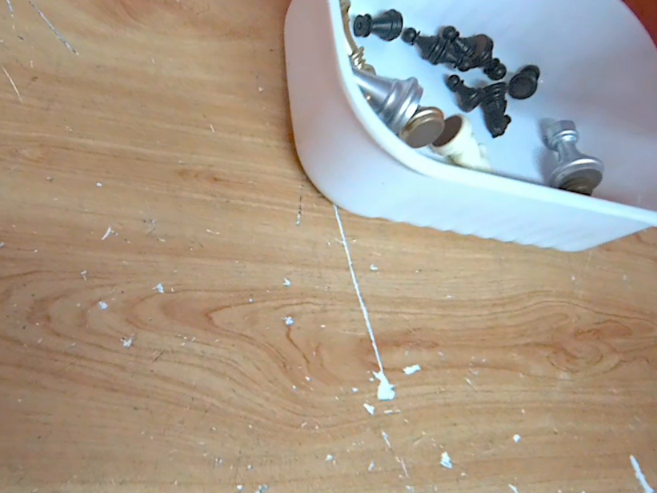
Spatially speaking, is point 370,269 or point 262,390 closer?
point 262,390

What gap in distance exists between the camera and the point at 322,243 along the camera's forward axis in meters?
0.29

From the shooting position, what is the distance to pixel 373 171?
26.1cm

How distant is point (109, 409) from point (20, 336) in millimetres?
44

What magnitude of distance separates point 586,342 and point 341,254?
0.17 metres

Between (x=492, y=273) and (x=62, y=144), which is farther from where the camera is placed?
(x=492, y=273)

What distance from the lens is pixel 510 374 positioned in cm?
32.4

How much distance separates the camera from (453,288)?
326 mm

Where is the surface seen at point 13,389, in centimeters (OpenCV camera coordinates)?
(-11.8, 5.0, 17.8)

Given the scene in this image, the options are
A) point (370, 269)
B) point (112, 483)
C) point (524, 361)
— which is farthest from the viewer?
point (524, 361)

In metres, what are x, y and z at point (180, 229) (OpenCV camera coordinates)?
(-0.070, -0.008, 0.245)

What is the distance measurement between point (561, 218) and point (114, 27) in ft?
0.81

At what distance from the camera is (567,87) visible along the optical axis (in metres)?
0.44

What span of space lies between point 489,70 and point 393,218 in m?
0.17

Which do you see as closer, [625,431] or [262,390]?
[262,390]

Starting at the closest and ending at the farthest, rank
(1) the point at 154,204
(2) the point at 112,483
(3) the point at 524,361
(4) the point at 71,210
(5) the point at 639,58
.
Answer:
(2) the point at 112,483 → (4) the point at 71,210 → (1) the point at 154,204 → (3) the point at 524,361 → (5) the point at 639,58

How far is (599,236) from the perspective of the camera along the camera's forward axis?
350 mm

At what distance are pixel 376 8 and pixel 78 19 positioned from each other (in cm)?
19.1

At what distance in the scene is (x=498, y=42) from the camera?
0.42 meters

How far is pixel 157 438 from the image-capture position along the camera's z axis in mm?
202

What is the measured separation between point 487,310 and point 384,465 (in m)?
0.12

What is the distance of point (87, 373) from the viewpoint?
0.644 ft

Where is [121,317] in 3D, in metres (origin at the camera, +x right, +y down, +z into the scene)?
(-0.087, 0.028, 0.213)
